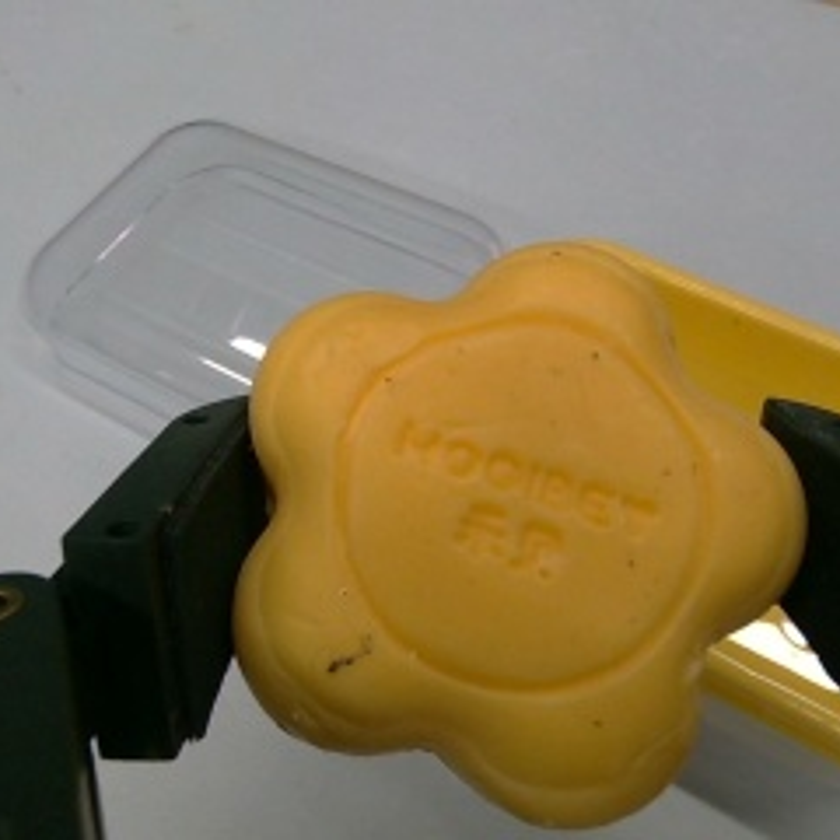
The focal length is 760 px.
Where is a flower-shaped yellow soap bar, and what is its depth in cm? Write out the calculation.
Pixel: (540, 519)
Edge pixels: (252, 423), (765, 608)
Apparent size = sqrt((765 - 252)^2 + (608 - 423)^2) = 545 px
Actual size: about 5.5 cm
Depth = focal length * actual size / apparent size = 760 * 5.5 / 545 = 7.7 cm
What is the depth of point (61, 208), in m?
0.263
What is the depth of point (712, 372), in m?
0.201
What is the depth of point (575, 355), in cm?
7.2
